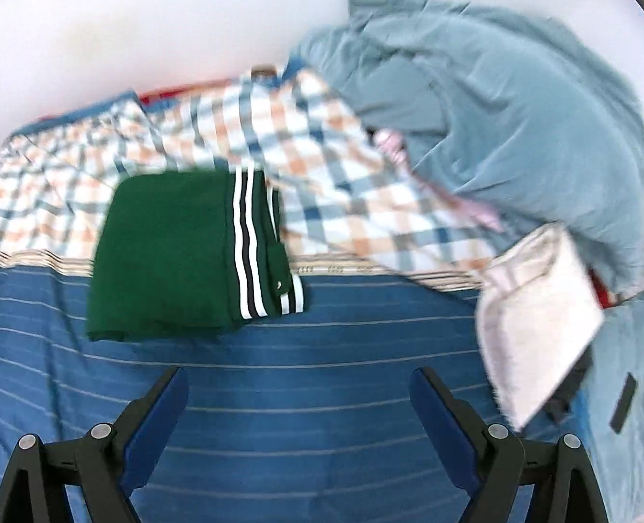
What's the camera depth reading for point (390,278)? (Unit: inches) Number only.
Answer:
16.0
distance from camera to point (157,118)? (Unit: inches) Number only.
Answer:
19.4
Quick one: depth of point (217,51)? (Unit: inches) Number only.
Answer:
22.5
